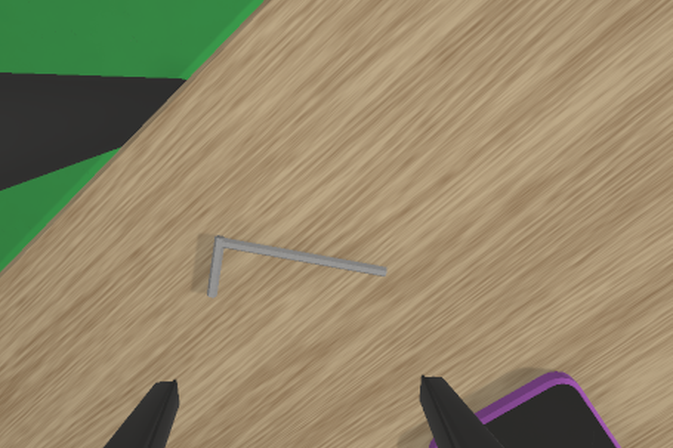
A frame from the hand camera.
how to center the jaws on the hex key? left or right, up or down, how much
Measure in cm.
Left by 0.6 cm, up by 0.6 cm.
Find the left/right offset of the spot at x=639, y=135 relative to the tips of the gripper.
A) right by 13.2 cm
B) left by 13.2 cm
A) right by 13.2 cm
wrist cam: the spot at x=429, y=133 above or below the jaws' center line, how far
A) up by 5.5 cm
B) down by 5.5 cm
A) up by 5.5 cm
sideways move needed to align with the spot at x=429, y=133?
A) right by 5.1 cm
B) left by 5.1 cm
A) right by 5.1 cm
